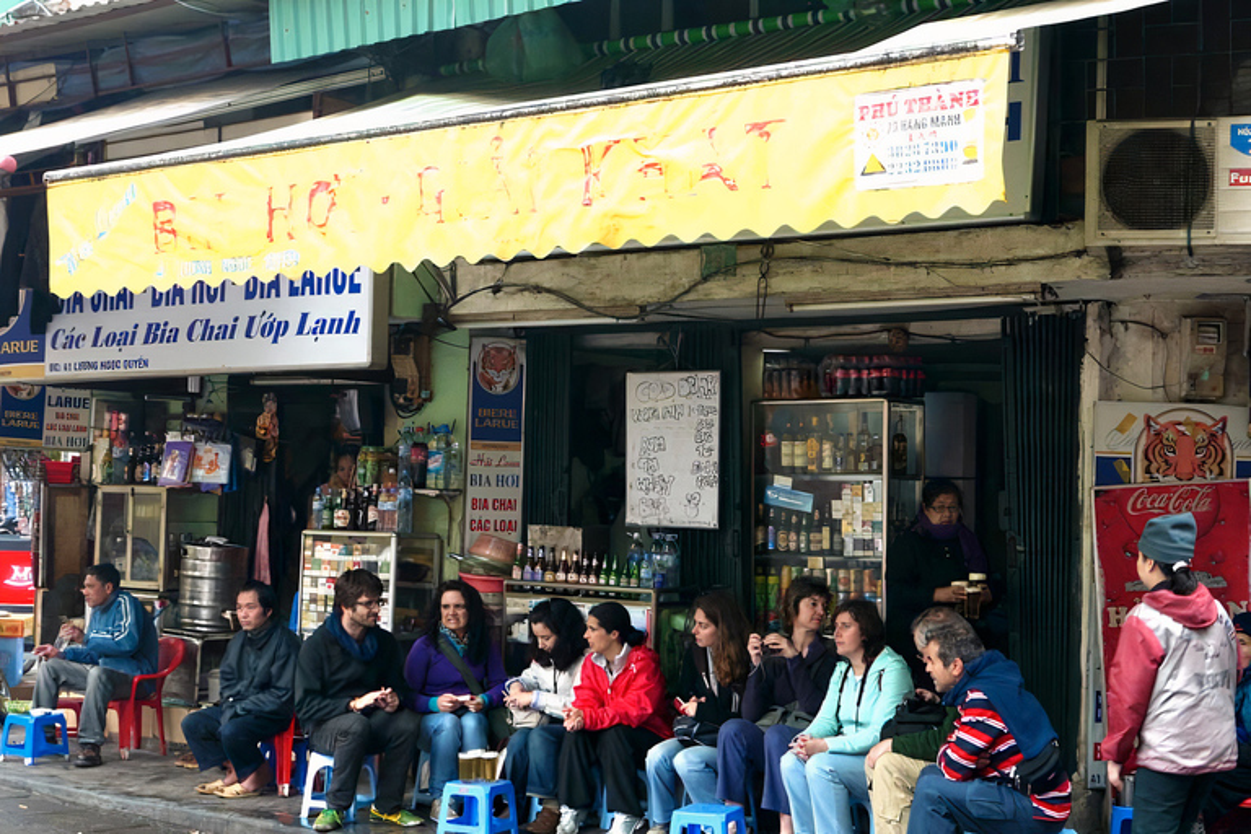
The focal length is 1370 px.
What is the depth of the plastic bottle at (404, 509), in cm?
957.8
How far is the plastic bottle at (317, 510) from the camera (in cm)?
1000.0
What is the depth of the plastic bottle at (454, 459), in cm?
955.5
